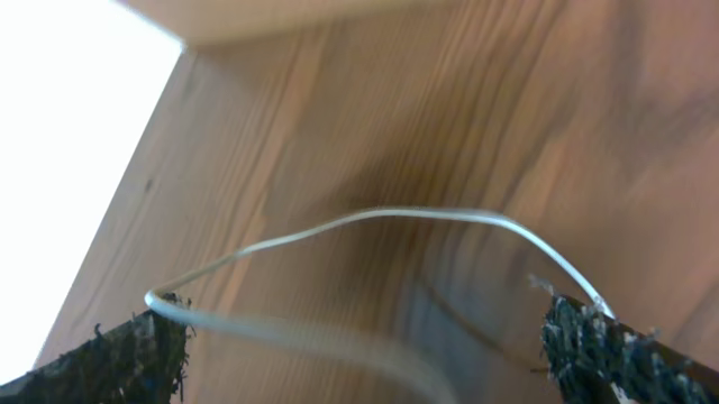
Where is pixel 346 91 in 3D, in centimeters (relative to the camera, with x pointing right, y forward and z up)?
(-0.7, 26.3, 7.8)

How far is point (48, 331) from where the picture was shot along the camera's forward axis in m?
0.476

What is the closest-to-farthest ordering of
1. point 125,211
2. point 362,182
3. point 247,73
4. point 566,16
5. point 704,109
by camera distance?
point 704,109 → point 566,16 → point 362,182 → point 247,73 → point 125,211

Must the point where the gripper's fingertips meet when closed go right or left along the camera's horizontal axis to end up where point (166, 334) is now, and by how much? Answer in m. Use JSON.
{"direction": "left", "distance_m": 0.045}

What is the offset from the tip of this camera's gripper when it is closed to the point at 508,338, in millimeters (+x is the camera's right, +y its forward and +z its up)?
(62, 53, -22)

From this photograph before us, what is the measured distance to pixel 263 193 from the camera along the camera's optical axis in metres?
0.284

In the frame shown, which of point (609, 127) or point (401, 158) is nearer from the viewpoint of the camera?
point (609, 127)

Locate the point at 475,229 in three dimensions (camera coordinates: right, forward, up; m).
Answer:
(0.056, 0.171, -0.014)

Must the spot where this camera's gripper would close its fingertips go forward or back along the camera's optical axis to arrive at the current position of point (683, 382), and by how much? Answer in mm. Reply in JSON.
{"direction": "back", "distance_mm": 36}

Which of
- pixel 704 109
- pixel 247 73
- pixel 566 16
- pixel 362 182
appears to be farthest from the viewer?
pixel 247 73

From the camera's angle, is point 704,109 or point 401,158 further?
point 401,158

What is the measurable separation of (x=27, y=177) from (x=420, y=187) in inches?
19.35

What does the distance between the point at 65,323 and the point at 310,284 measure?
1.374 ft

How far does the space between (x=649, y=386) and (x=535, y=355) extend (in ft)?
0.279

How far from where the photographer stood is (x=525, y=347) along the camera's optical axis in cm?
14.3

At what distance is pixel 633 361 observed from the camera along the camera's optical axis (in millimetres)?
66

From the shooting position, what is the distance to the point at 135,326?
76mm

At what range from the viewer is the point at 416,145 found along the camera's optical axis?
208 millimetres

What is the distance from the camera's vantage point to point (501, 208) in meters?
0.167

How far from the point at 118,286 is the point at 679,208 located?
0.464 m

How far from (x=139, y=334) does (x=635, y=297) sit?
0.504 ft

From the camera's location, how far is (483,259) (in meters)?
0.164

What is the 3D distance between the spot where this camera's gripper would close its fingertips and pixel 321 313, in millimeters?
122

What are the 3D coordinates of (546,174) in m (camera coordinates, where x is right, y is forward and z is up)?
(0.084, 0.160, 0.011)

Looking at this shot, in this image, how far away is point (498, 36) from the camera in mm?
198

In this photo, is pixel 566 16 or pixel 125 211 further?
pixel 125 211

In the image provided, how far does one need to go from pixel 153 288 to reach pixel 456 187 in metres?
0.304
